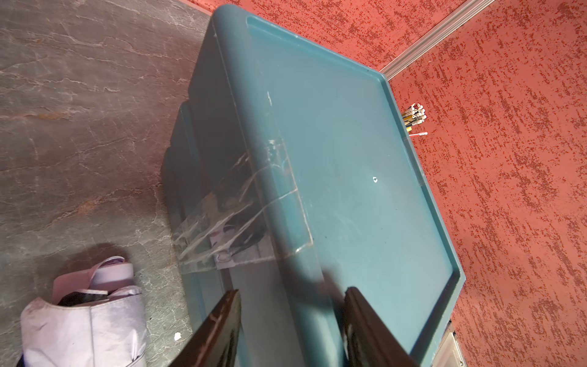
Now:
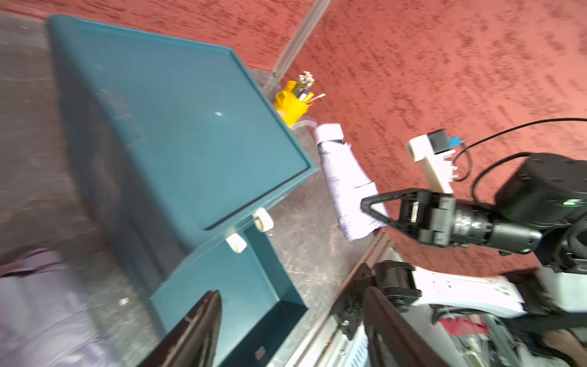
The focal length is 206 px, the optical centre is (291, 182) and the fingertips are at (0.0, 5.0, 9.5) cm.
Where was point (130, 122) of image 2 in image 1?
[298, 202]
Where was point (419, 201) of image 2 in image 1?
out of view
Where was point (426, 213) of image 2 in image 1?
out of view
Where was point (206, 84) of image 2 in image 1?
[364, 129]
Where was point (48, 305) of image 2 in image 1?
[110, 348]
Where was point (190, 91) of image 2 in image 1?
[351, 141]
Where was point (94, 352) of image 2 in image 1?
out of view
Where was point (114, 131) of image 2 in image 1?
[275, 212]
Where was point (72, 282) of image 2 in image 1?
[139, 314]
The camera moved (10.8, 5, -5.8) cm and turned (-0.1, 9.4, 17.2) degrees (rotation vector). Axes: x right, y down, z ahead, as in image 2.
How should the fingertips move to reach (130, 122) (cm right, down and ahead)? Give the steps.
Match in image 1: (298, 202)
Lens distortion: small
With the camera's turn undone = (298, 202) rotated by (0.1, -9.4, -17.2) degrees = (270, 204)
Shift in x = 270 - 130 = 140 px
Pixels from centre = 270 - 291 = -21 px
Depth = (focal length · move right - pixels from centre · move ahead) / shift = (206 · 10.8 - (-21) · (-5.8)) / 140 = (2224.8 - 121.8) / 140 = 2103 / 140 = 15.0 cm
Right of the camera ≈ -11.7 cm
Down from the camera ≈ -4.1 cm
Offset = (right, down, depth) - fingertips = (-11.7, -4.1, 15.0) - (0.0, 5.0, 9.5) = (-11.7, -9.1, 5.5) cm
Between the fingers? no
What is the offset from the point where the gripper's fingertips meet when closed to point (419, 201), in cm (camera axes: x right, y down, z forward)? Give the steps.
Match in image 1: out of view, so can't triangulate
Depth ≈ 28.0 cm
Right of the camera = (x - centre x) · depth / focal length = (419 - 291) · 28.0 / 206 = 17.4 cm
Down from the camera = (y - centre y) · depth / focal length = (201 - 182) · 28.0 / 206 = 2.6 cm
Offset = (right, down, depth) - fingertips = (17.4, 2.6, 28.0) - (0.0, 5.0, 9.5) = (17.4, -2.4, 18.5) cm
Between the fingers? no
